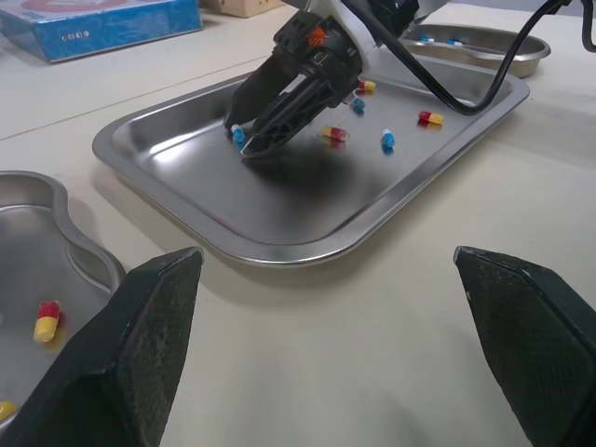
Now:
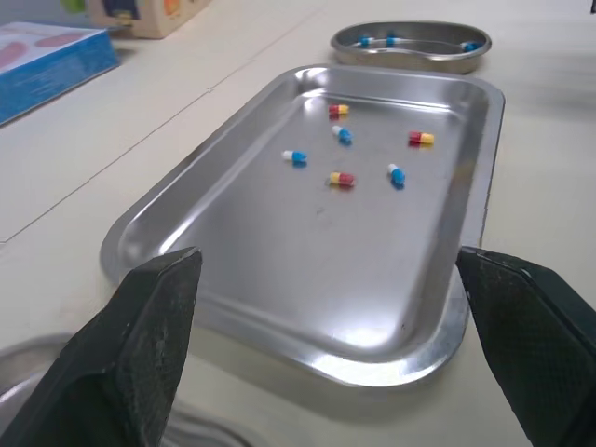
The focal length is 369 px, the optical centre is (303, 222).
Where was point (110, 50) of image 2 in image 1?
[195, 15]
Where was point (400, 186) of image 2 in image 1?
[389, 149]
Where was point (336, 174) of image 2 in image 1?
[329, 128]
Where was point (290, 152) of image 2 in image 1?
hidden
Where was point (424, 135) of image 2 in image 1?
[433, 115]
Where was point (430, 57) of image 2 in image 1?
[478, 55]
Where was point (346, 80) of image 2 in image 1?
[385, 64]
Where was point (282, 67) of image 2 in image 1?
hidden
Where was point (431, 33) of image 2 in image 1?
[493, 40]
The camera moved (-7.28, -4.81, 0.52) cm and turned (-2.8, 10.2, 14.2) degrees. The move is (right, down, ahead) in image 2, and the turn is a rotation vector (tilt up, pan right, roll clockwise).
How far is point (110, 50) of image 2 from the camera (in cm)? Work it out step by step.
In image 1: (195, 15)
Lens distortion: small
With the camera's turn undone = (195, 15) rotated by (2.8, -10.2, -14.2) degrees = (58, 17)
Parallax in x = 58 - 110 = -52 px
Pixels from centre = 58 - 303 = -245 px
Depth = (focal length · move right - pixels from centre · move ahead) / parallax = (369 · (-7.28) - (-245) · 0.52) / (-52) = (-2686.32 - (-127.4)) / (-52) = -2558.92 / (-52) = 49.2 cm
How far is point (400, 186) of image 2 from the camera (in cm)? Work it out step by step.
In image 1: (389, 149)
Lens distortion: small
With the camera's turn undone = (389, 149) rotated by (2.8, -10.2, -14.2) degrees = (301, 121)
Parallax in x = 301 - 400 = -99 px
Pixels from centre = 301 - 303 = -2 px
Depth = (focal length · move right - pixels from centre · move ahead) / parallax = (369 · (-7.28) - (-2) · 0.52) / (-99) = (-2686.32 - (-1.04)) / (-99) = -2685.28 / (-99) = 27.1 cm
